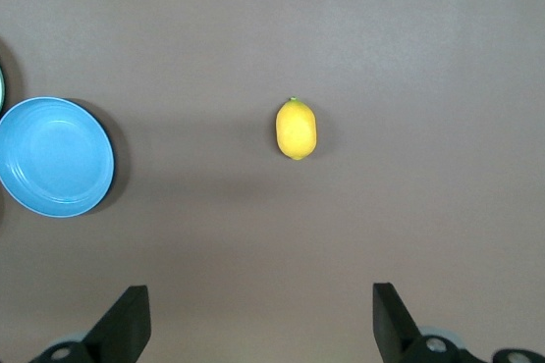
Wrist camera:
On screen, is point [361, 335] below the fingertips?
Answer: Yes.
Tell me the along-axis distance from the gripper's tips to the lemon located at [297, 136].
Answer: 38.2 centimetres in the pointing direction.
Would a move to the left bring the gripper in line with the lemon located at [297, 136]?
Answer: no
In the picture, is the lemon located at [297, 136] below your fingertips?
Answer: No.
